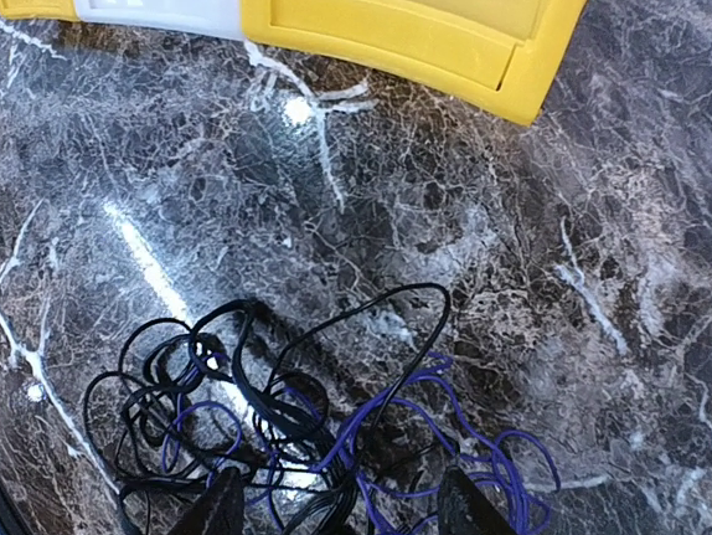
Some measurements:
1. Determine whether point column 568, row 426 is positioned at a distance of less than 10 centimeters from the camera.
No
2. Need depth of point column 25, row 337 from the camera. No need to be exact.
Around 20 centimeters
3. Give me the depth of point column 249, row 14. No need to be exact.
Around 14 centimeters
